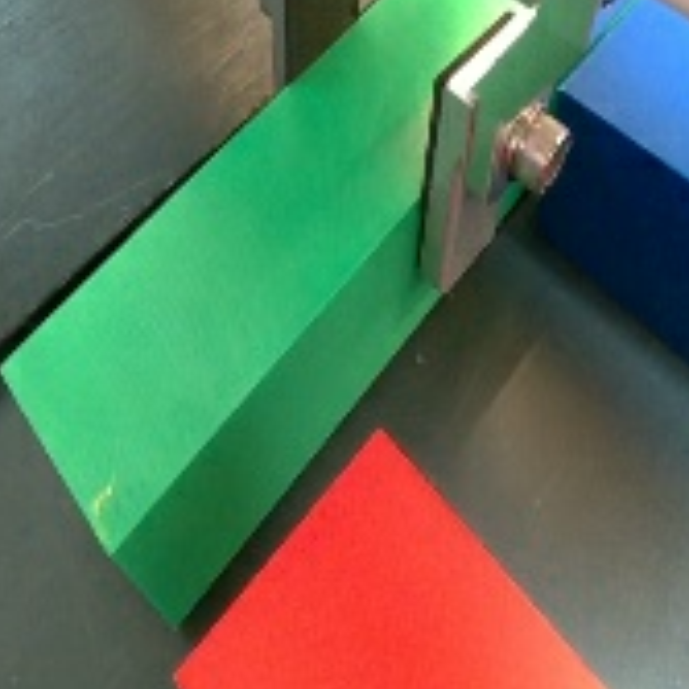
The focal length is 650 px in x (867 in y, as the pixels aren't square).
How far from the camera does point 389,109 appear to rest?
144 millimetres

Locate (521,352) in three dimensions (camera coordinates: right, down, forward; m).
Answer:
(0.043, 0.001, 0.156)

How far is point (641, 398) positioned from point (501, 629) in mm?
99

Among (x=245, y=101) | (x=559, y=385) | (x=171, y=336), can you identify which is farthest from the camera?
(x=245, y=101)

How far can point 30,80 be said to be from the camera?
15.9 centimetres

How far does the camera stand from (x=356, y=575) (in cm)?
6.9

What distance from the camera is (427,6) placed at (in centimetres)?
15.7

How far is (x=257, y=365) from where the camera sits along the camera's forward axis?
4.81 inches

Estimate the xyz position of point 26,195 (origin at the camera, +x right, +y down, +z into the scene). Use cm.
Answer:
(-8.0, -2.8, 16.0)

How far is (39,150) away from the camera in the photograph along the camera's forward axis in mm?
161

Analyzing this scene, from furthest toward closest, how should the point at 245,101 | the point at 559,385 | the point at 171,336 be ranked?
the point at 245,101 > the point at 559,385 > the point at 171,336

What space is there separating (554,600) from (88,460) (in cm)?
9.3

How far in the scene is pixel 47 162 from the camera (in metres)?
0.16

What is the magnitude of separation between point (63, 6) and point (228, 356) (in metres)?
0.09

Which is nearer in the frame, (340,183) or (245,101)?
(340,183)

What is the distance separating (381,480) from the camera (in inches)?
2.88

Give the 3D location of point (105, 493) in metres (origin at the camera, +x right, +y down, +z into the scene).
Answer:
(-0.042, 0.020, 0.115)

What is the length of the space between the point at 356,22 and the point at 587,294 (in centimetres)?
7.7

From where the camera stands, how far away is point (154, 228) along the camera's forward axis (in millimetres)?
134

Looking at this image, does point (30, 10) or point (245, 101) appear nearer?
point (30, 10)

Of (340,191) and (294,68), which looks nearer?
(340,191)

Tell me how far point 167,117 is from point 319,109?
0.05 meters
